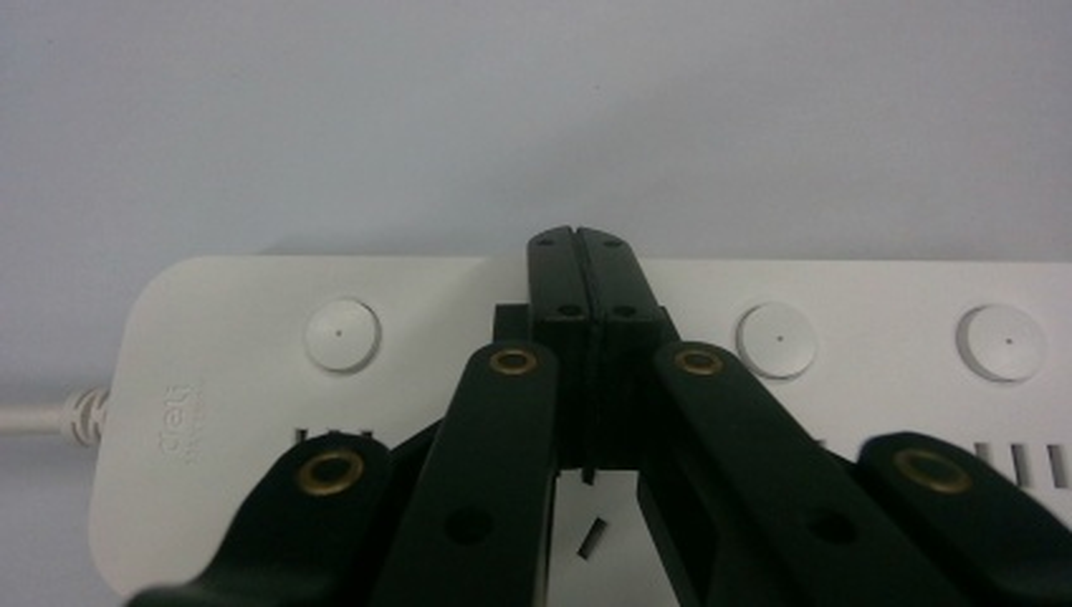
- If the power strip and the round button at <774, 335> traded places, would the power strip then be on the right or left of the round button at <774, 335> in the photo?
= right
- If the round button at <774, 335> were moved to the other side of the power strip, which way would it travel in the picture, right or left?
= left
